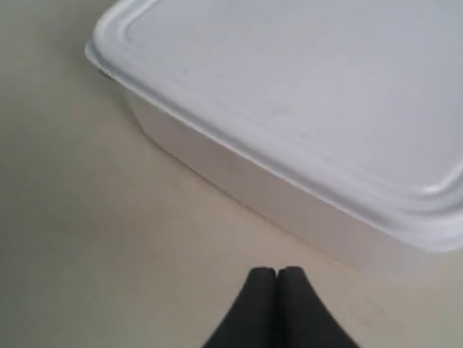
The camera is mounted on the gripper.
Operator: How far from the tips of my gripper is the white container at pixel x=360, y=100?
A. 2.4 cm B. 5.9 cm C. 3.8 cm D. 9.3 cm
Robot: D
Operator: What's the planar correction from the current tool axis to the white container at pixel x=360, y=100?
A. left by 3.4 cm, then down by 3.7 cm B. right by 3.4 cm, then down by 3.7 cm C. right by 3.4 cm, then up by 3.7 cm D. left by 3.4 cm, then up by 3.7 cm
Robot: C
